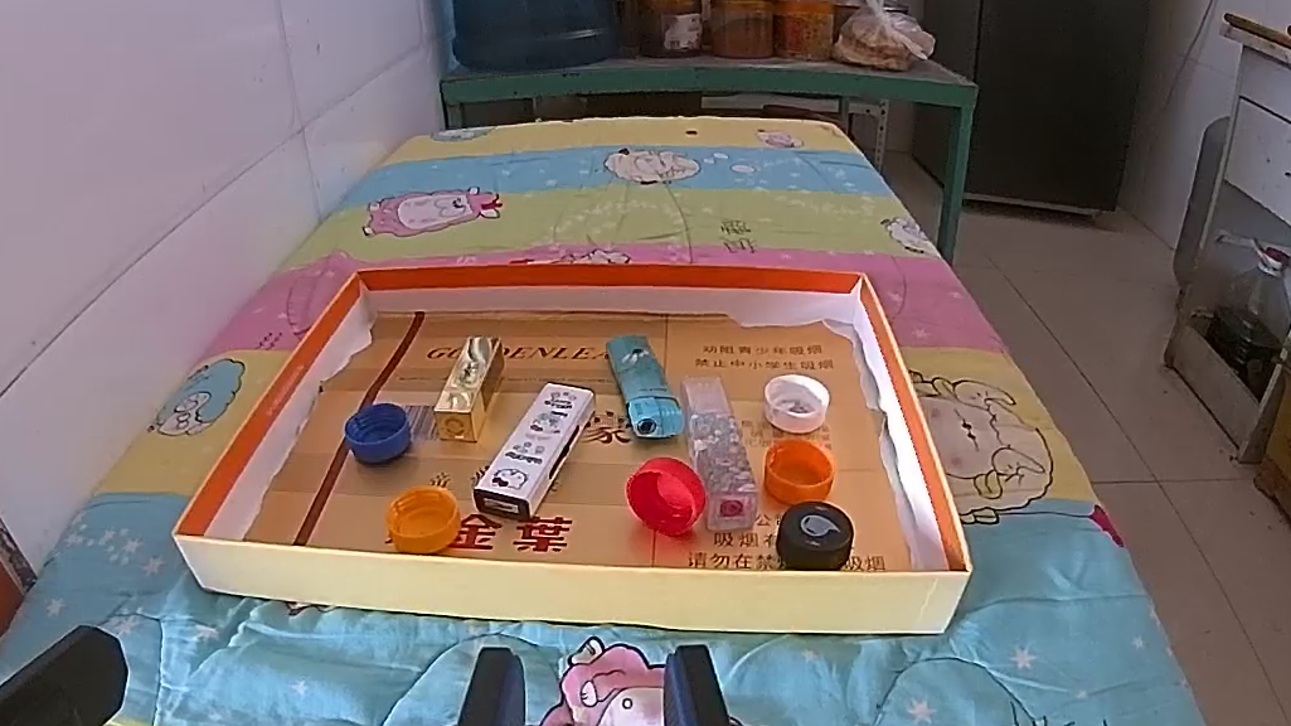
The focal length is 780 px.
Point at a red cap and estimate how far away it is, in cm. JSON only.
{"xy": [663, 498], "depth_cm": 30.4}
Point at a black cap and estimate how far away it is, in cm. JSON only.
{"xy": [818, 536], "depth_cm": 28.8}
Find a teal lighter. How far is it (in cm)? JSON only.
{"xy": [641, 385], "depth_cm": 36.2}
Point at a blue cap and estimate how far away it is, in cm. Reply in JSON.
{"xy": [377, 431], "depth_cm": 34.9}
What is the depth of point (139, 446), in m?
0.38
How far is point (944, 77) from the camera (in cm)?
100.3
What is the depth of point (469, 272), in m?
0.44
